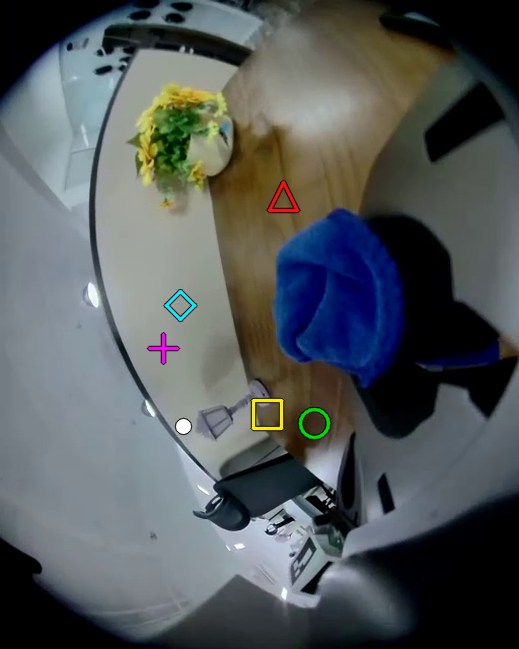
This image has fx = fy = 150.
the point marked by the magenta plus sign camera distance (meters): 0.306
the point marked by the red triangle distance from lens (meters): 0.160
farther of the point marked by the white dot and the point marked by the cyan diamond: point marked by the white dot
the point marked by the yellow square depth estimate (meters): 0.422
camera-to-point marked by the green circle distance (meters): 0.253
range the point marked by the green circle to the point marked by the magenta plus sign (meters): 0.352
